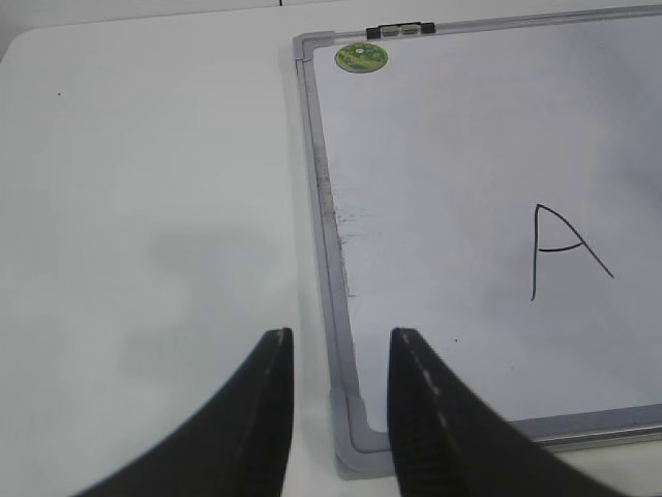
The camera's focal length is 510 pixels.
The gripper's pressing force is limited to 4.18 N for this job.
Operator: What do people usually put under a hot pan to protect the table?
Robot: a trivet
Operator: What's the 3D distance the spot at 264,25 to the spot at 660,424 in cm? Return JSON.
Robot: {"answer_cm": 52.6}
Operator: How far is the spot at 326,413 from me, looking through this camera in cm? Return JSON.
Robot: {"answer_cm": 31.1}
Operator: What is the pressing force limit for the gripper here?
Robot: The pressing force is limited to 4.18 N.
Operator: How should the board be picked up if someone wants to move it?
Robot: Hold it by its grey frame so the writing surface doesn't get smudged.
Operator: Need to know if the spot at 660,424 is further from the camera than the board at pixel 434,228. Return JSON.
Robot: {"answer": false}
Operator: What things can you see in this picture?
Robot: framed whiteboard, green oval item, black marks, dark gripper fingers, white surface
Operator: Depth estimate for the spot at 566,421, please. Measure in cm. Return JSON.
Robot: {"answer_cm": 30.1}
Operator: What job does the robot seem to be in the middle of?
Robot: something at a whiteboard, perhaps writing or wiping
